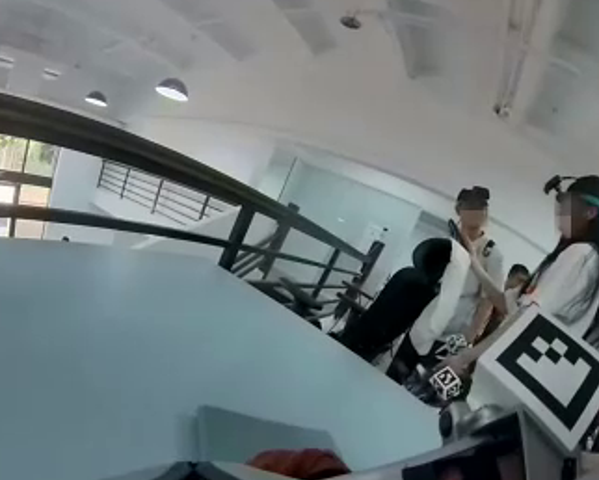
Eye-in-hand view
What distance is the cloth located at (x=300, y=460) from the camera at?
(A) 0.13 metres
(B) 0.31 metres
(C) 0.08 metres
(D) 0.20 metres
Answer: A
What distance is pixel (x=47, y=160) from the camera at?
(A) 4.72 metres
(B) 8.11 metres
(C) 1.60 metres
(D) 2.75 metres
Answer: A
What distance is pixel (x=131, y=205) from the camera at?
(A) 5.22 metres
(B) 8.23 metres
Answer: A
What distance is pixel (x=99, y=179) from the camera at?
(A) 24.35 metres
(B) 2.63 metres
(C) 11.59 metres
(D) 5.52 metres
Answer: D
